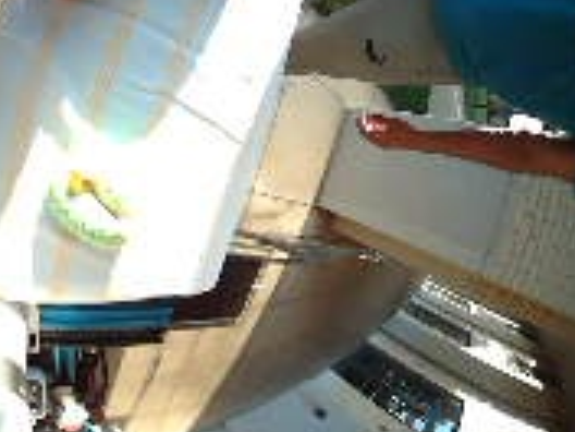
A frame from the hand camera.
**Question:** what's the real distance pixel 96,76 to the small yellow-green toy at 89,211
**Answer:** About 0.124 m

**Question:** Q: distance between pixel 178,27 and pixel 86,191?
**Answer:** About 0.188 m

